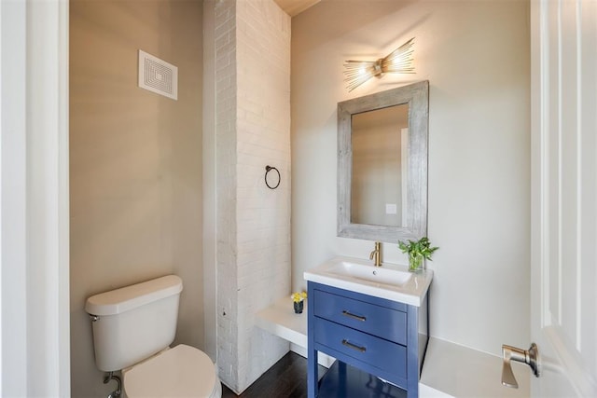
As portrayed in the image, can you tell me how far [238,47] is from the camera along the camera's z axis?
161cm

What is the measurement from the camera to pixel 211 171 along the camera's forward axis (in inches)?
69.9

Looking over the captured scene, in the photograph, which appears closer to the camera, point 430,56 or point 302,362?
point 430,56

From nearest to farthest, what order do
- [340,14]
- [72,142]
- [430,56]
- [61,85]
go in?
[61,85]
[72,142]
[430,56]
[340,14]

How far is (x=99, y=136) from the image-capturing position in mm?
1315

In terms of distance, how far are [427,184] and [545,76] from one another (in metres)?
0.96

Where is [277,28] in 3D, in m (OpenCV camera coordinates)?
(-0.17, -1.35, 1.92)

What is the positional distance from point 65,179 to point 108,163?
3.93 ft

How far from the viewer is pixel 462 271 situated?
138cm

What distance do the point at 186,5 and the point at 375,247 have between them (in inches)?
84.7

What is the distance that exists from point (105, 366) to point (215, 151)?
136cm

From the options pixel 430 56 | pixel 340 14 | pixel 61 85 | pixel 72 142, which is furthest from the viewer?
pixel 340 14

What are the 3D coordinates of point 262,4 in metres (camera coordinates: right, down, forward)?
(-0.26, -1.44, 1.79)

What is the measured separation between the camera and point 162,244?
1.60 metres

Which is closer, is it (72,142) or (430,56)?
(72,142)

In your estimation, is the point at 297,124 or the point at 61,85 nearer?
the point at 61,85

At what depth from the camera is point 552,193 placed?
518 millimetres

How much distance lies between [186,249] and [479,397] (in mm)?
1817

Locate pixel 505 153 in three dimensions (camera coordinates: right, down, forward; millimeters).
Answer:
(1080, -239, 1267)

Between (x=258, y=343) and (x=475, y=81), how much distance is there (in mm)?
2165

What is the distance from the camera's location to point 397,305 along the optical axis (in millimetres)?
1161

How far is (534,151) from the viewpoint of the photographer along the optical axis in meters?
0.62

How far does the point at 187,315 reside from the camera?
5.68ft
